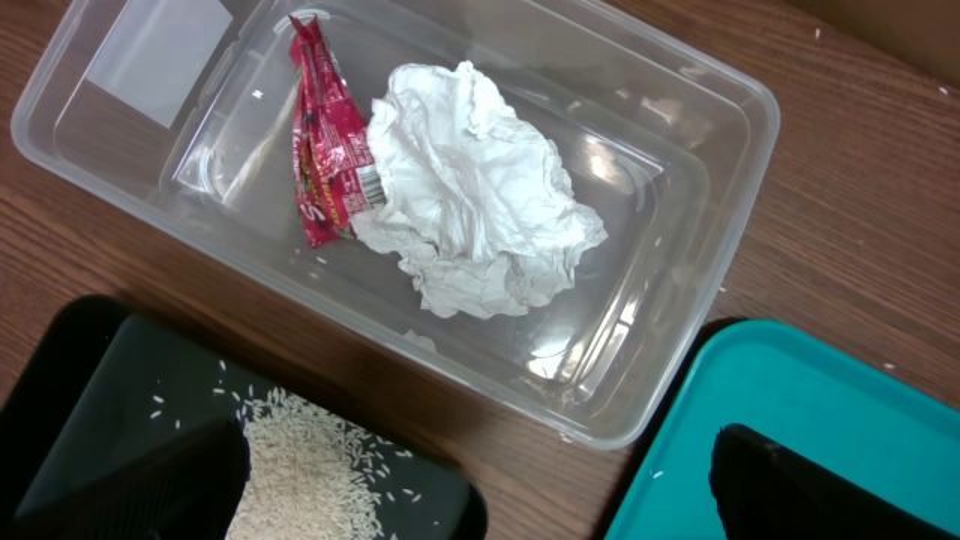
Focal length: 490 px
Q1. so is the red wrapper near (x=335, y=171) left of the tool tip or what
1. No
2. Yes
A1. 2

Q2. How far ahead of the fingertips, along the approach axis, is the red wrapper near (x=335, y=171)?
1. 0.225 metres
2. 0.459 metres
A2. 1

